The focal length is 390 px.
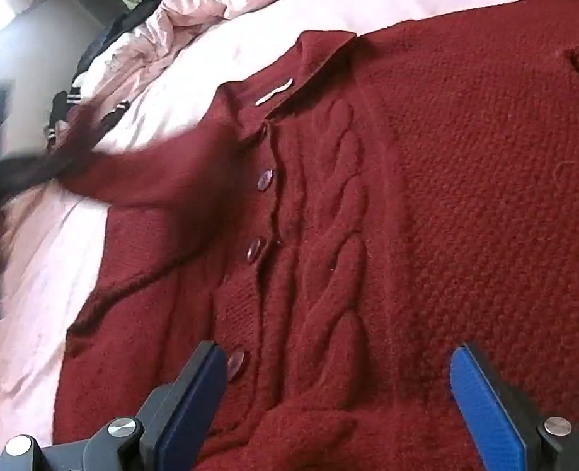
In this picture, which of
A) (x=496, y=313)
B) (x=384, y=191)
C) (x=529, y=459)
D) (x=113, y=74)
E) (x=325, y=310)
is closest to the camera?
(x=529, y=459)

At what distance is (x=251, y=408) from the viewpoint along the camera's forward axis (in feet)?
0.606

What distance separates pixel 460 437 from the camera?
0.393 feet

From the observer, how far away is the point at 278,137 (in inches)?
13.96

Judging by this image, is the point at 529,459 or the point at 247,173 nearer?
the point at 529,459

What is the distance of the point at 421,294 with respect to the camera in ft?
0.571

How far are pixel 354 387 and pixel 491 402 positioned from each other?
0.089 metres

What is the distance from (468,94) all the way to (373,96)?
0.089 m

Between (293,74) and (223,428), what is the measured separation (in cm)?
40.0

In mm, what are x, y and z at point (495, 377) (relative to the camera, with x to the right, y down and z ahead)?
(52, 36, 84)

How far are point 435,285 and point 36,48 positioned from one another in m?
1.650

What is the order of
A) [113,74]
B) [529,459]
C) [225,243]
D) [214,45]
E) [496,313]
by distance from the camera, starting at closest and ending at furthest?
[529,459] < [496,313] < [225,243] < [214,45] < [113,74]

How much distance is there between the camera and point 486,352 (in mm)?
142

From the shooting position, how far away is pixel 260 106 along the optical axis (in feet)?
1.456

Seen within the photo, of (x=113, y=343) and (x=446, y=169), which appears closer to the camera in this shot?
(x=446, y=169)

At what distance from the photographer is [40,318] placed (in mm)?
533

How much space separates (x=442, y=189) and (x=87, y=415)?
1.079 ft

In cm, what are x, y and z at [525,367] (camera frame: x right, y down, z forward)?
(9.4, 5.3, 12.8)

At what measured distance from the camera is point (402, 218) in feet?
0.696

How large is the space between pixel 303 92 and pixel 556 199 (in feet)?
0.892

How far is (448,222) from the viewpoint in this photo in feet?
0.634

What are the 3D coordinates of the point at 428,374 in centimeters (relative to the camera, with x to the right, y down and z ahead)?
(5.9, 6.0, 15.1)

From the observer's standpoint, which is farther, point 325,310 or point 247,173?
point 247,173
